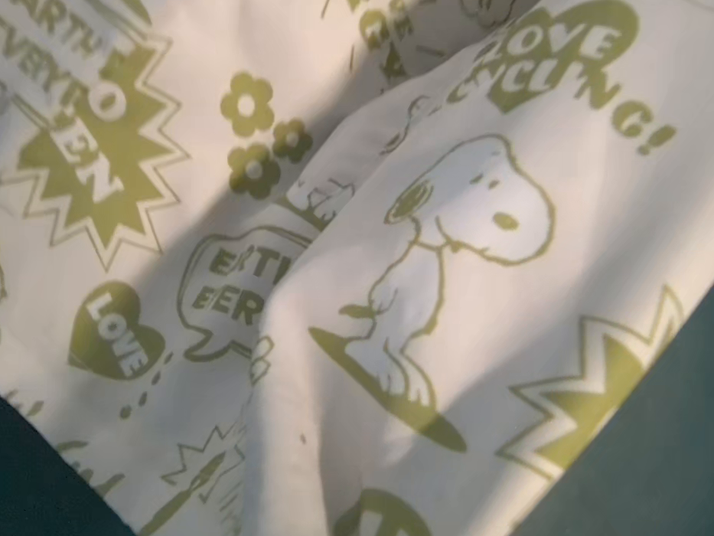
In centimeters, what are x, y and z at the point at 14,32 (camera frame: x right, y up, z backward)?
(-10.1, 6.4, -15.3)

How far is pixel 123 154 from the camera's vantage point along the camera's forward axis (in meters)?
0.16

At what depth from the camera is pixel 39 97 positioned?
154mm

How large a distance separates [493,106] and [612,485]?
168 mm

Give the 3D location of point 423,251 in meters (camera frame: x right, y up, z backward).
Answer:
(0.013, 0.003, -0.106)

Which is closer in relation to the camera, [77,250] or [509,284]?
[509,284]

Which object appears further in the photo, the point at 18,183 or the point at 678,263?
the point at 18,183

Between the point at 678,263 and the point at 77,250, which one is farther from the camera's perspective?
the point at 77,250

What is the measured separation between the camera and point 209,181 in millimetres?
167

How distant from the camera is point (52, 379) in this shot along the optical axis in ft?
0.51

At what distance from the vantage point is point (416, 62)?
180 millimetres

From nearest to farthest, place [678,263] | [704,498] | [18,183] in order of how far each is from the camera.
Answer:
[678,263]
[18,183]
[704,498]

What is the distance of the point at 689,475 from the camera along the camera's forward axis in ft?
0.72

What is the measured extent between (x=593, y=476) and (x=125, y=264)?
7.69 inches

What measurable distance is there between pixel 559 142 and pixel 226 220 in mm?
103

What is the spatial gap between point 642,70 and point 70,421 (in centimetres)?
17.4

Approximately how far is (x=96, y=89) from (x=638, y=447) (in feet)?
0.79

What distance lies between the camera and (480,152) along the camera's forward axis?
0.11 m

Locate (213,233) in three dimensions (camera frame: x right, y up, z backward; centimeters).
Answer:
(-4.7, 1.0, -16.6)

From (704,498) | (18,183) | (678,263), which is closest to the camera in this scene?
(678,263)

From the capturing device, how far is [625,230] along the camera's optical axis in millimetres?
102

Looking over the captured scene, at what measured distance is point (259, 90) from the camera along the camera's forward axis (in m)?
0.17
